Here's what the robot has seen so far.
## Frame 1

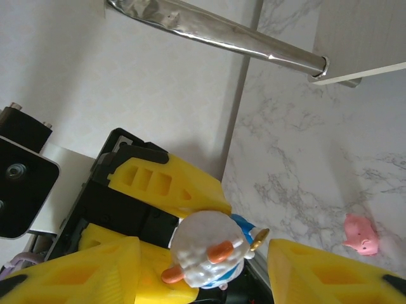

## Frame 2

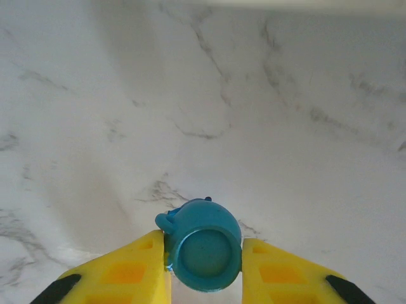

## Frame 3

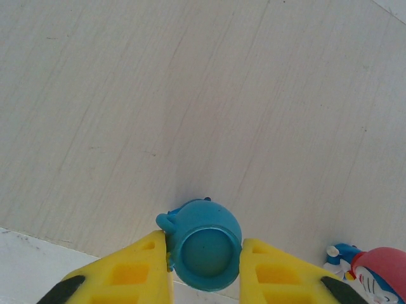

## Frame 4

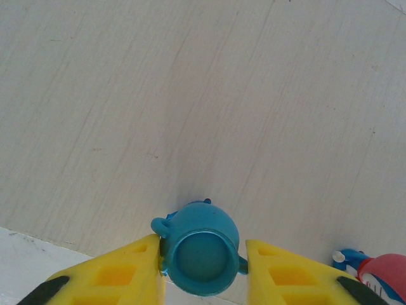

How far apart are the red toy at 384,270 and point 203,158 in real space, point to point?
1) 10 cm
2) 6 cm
1)

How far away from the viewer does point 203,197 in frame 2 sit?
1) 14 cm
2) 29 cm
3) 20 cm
1)

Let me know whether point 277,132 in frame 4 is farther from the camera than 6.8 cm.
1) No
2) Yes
2)

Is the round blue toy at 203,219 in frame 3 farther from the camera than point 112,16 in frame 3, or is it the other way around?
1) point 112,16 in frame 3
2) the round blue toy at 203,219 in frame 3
1)

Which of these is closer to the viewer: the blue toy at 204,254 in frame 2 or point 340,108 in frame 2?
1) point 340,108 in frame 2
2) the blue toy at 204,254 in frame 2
2)

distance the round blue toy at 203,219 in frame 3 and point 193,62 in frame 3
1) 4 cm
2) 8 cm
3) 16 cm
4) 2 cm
2)

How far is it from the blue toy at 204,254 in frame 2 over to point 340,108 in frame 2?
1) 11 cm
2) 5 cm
1)

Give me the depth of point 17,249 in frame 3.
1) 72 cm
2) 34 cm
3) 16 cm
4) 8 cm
3)

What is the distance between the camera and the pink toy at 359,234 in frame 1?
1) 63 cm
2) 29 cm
2)

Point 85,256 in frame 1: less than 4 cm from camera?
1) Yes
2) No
2)

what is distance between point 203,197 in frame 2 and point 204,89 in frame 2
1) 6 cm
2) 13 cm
1)

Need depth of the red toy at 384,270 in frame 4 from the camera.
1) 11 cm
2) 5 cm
1)

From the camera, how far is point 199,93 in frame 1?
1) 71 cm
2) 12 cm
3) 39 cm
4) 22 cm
1)

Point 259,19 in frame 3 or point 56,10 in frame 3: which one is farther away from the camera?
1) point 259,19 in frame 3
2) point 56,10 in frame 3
1)

